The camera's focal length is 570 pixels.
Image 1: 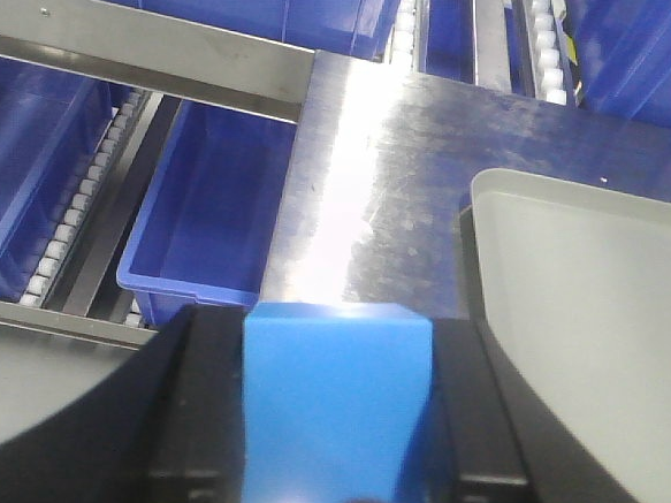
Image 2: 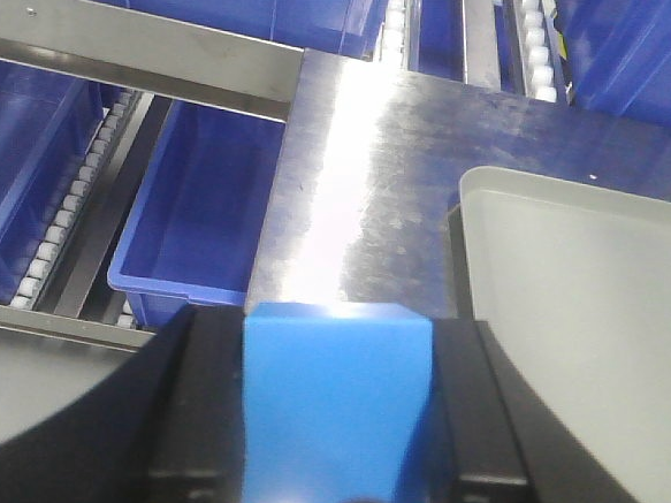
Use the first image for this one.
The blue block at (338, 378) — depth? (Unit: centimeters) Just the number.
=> 10
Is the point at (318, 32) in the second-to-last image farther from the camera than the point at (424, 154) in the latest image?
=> Yes
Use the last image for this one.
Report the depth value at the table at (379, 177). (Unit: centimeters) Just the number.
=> 42
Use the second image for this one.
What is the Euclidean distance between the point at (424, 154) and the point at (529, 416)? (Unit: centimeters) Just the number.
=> 37
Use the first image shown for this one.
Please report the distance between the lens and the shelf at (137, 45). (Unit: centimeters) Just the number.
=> 55
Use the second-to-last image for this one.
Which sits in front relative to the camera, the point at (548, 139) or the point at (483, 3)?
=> point at (548, 139)
